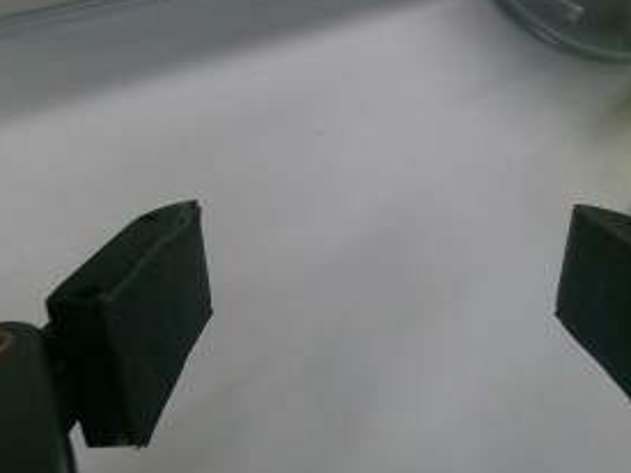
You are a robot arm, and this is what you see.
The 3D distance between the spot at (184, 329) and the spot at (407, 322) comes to 9.3 centimetres.
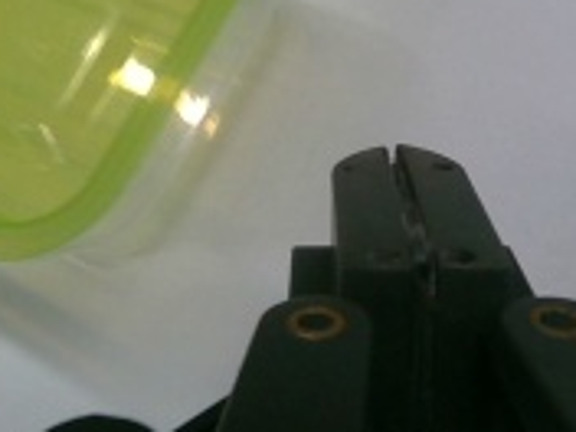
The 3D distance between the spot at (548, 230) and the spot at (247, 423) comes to 12.0 centimetres.
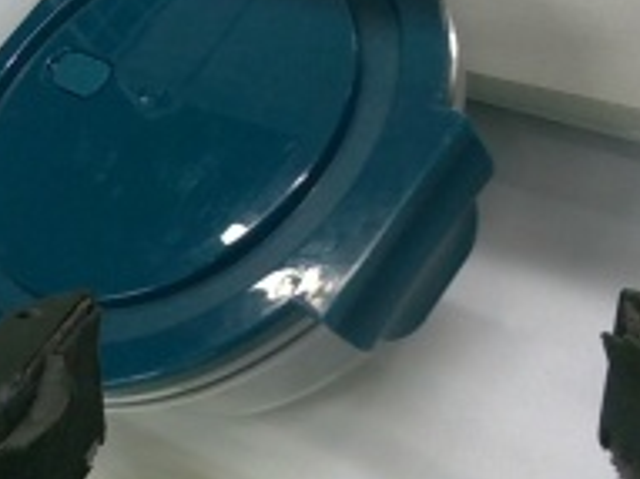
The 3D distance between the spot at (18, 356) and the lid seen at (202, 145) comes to 9.6 centimetres.
